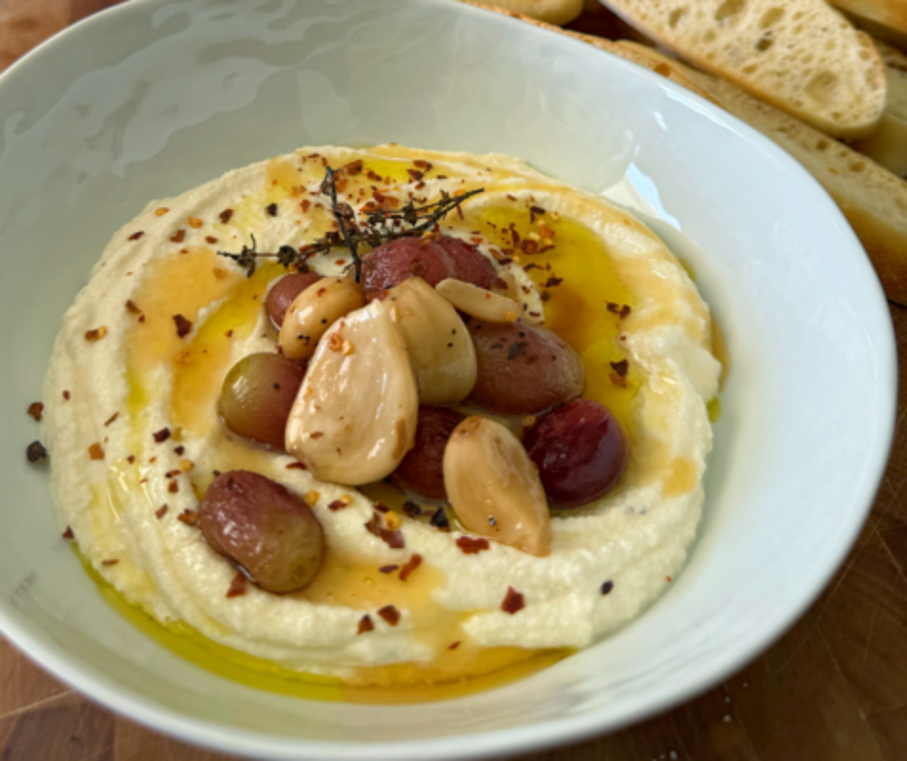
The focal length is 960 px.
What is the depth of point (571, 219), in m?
0.214
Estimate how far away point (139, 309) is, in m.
0.192
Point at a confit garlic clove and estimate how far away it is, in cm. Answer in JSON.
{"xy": [356, 402], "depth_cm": 16.8}
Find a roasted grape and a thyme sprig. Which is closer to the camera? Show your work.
Roasted grape: pixel (263, 529), depth ≈ 15.9 cm
Thyme sprig: pixel (358, 229), depth ≈ 20.5 cm
Depths: 15.9 < 20.5
Closer to the camera: roasted grape
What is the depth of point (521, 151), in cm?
23.9
